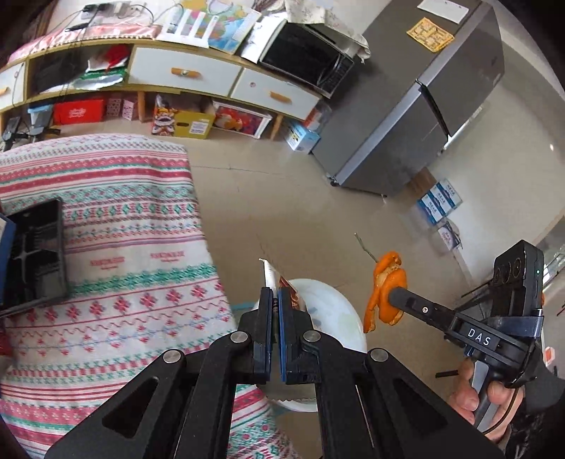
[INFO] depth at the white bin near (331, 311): 13.1 in
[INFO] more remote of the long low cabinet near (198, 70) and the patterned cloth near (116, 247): The long low cabinet
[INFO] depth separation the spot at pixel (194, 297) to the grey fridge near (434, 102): 23.2 in
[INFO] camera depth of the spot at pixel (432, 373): 30.9 in
